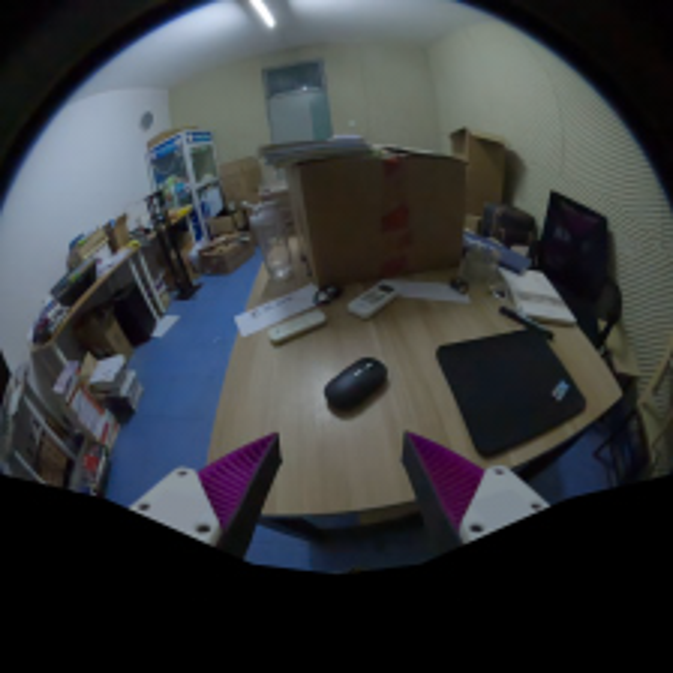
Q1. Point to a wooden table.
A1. [301, 422]

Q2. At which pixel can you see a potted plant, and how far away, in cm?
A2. Not in this picture.

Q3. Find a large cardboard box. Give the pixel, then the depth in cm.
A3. [374, 211], 52.6 centimeters

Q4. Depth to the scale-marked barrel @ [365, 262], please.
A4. Not visible.

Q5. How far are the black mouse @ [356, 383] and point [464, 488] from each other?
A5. 28.2 centimeters.

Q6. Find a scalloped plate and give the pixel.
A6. No scalloped plate visible.

